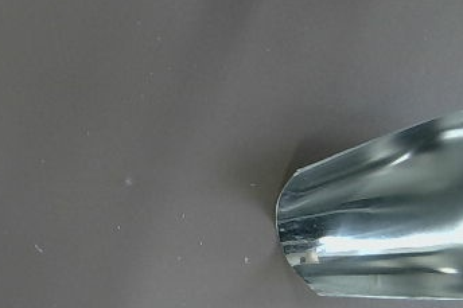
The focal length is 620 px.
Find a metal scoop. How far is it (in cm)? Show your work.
Position in the image: (425, 209)
Endpoints: (451, 114), (451, 299)
Size in pixels = 299 - 114 = 185 px
Real size ≈ 9.9 cm
Distance from the camera = focal length × real size / size in pixels = 620 × 9.9 / 185 = 33.2 cm
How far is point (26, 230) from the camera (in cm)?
35.3
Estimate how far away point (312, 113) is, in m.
0.357
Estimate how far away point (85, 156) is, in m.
0.354
